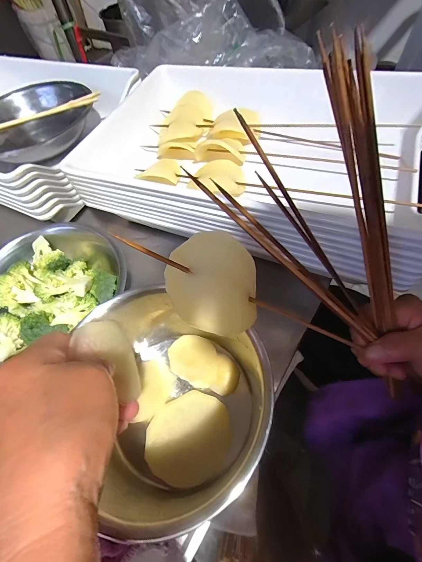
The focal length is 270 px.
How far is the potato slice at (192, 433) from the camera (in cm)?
25.5
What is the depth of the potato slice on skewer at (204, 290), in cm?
19.7
